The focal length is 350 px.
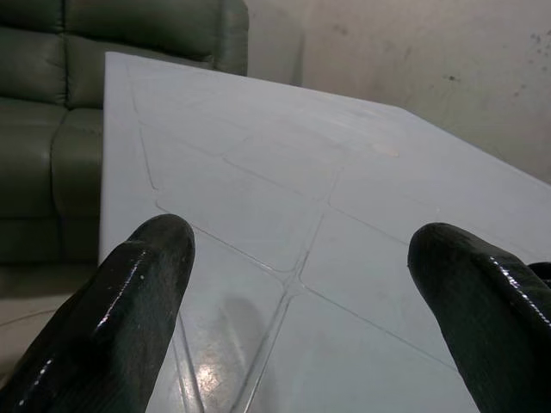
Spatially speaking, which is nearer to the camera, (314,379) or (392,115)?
(314,379)

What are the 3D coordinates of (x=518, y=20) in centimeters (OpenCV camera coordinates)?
(60.0, -46.8, 89.2)

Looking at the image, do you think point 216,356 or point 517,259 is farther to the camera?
point 216,356

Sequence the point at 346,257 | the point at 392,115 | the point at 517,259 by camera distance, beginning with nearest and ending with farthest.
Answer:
1. the point at 517,259
2. the point at 346,257
3. the point at 392,115

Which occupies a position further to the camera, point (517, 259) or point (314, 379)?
point (314, 379)

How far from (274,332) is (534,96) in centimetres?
99.6

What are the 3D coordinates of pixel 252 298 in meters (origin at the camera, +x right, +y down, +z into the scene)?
(-0.014, 0.048, 0.180)

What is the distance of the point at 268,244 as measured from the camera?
0.742 ft

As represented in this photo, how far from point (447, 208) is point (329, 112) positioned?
0.354 metres

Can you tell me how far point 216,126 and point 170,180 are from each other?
0.169 metres

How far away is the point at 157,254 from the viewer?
76 millimetres

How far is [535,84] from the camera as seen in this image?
0.865 metres

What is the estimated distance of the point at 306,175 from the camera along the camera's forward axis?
0.349m

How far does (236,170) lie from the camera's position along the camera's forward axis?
0.317m

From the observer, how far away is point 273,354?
153 millimetres

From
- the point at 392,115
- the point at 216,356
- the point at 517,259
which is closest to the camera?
the point at 517,259

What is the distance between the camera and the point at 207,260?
19.7 cm

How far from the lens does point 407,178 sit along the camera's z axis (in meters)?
0.425

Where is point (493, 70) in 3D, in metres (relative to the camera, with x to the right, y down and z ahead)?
(0.568, -0.359, 0.940)

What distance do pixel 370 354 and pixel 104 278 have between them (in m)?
0.138

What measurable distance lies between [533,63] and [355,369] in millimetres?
1014

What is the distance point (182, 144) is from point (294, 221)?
0.493 feet

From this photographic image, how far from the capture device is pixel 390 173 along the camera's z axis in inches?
16.75
